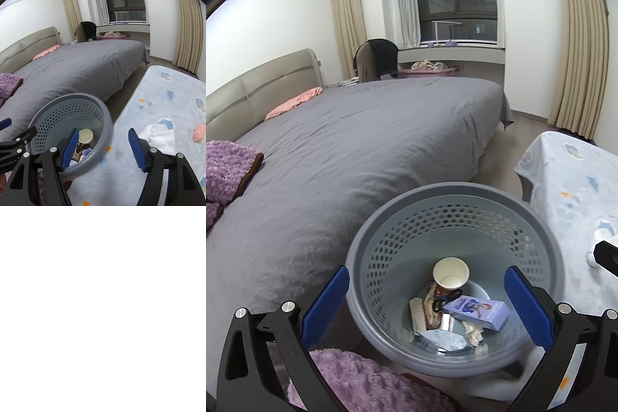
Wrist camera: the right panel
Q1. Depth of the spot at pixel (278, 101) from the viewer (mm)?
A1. 1461 mm.

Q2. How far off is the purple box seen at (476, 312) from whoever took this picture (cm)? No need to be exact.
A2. 29 cm.

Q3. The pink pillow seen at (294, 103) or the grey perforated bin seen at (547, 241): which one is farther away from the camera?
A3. The pink pillow.

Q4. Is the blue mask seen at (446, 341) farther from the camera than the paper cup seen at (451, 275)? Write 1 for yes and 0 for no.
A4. 0

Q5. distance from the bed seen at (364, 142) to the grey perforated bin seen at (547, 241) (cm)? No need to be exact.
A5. 41 cm.

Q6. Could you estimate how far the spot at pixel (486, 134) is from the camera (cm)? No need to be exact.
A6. 83 cm.

